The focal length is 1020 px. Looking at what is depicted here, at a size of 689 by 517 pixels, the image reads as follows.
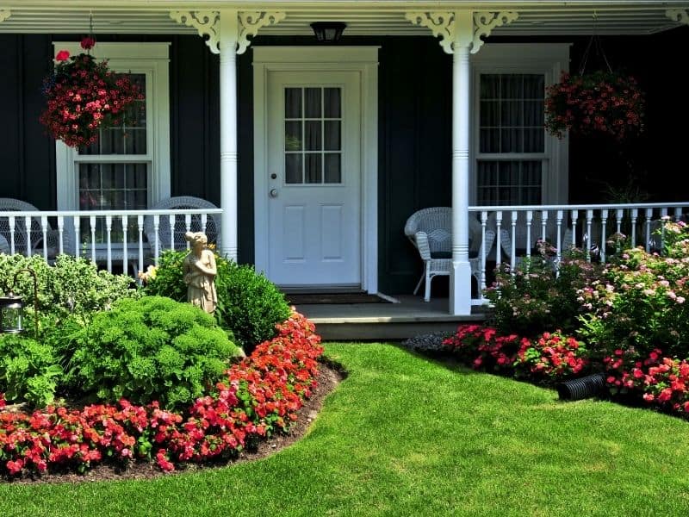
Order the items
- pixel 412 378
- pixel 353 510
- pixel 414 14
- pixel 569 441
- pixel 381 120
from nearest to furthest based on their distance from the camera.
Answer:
pixel 353 510 < pixel 569 441 < pixel 412 378 < pixel 414 14 < pixel 381 120

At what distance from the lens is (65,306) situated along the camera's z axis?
7125mm

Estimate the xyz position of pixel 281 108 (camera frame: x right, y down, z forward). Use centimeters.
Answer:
(-62, -148, 1008)

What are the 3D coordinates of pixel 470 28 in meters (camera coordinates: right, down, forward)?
(1.04, -1.89, 8.43)

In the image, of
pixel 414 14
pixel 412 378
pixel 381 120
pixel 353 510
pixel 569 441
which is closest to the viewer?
pixel 353 510

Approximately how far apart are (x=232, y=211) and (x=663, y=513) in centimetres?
456

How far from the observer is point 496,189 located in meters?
10.3

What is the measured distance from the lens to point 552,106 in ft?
29.9

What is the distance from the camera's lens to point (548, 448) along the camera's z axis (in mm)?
5668

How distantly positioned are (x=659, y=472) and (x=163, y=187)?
5906 mm

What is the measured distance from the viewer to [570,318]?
7527 mm

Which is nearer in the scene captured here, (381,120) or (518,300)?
(518,300)

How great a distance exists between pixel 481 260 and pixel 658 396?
103 inches

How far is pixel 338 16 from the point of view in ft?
28.9

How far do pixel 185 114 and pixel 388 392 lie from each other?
429cm

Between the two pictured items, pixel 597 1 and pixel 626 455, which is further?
pixel 597 1

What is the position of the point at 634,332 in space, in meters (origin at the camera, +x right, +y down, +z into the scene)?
(1.92, 0.49, 6.79)

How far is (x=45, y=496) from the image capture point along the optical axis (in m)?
5.03

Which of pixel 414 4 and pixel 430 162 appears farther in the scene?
pixel 430 162

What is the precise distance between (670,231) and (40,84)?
19.4ft

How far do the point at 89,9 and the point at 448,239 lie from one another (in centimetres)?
400

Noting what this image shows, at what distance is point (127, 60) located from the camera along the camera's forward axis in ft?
32.1

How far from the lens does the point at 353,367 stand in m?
7.43
